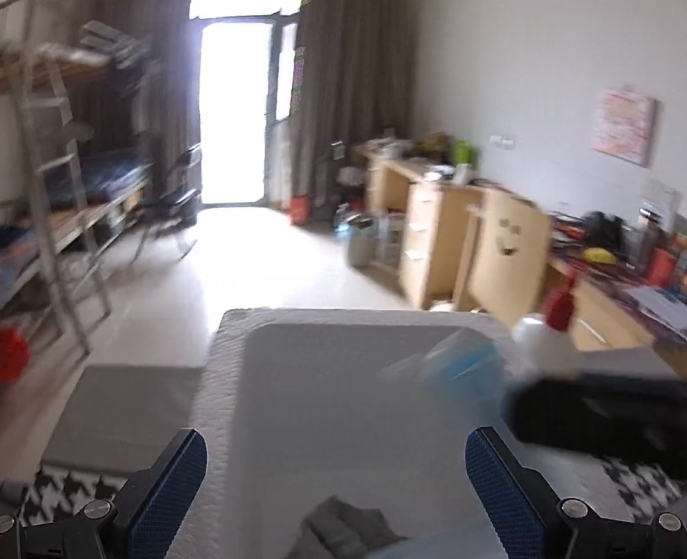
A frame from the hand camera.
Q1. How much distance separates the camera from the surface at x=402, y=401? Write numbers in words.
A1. twenty-three centimetres

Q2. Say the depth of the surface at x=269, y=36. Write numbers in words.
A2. three hundred seven centimetres

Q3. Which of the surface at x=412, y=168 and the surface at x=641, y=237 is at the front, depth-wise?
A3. the surface at x=641, y=237

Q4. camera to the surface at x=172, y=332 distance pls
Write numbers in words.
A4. one hundred seventy-two centimetres

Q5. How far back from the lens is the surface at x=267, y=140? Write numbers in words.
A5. three hundred fifty centimetres

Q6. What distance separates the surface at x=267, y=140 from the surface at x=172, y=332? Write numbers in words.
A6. two hundred forty-three centimetres

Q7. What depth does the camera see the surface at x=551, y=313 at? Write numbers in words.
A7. twenty-six centimetres

